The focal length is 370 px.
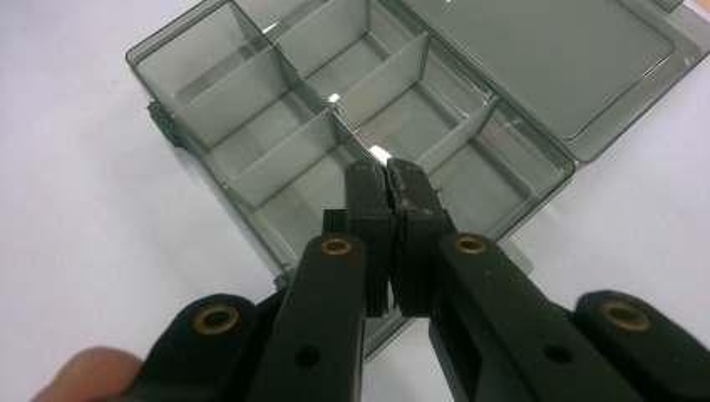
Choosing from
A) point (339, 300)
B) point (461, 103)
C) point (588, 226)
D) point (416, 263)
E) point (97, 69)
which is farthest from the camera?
point (97, 69)

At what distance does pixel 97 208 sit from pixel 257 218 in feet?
0.320

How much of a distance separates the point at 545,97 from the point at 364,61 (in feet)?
0.359

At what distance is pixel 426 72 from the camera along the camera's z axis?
0.221 metres

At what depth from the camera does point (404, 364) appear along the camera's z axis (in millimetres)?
182

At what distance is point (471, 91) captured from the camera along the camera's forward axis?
0.712ft

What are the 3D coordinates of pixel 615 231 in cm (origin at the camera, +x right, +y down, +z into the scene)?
(13.8, 1.7, 19.2)

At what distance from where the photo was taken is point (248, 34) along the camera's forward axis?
8.46 inches

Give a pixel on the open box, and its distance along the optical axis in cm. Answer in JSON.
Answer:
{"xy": [252, 118], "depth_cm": 22.1}

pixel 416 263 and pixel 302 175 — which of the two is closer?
pixel 416 263

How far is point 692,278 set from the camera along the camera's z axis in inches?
7.21

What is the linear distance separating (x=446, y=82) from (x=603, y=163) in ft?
0.325

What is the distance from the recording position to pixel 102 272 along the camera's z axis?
204 mm

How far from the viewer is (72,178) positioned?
22.0 centimetres

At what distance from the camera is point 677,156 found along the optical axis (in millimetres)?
200

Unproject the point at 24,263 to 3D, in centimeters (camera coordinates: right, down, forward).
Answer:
(-19.0, 3.6, 20.8)

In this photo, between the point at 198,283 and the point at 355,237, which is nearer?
the point at 355,237

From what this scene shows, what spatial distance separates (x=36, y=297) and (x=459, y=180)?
0.246 m
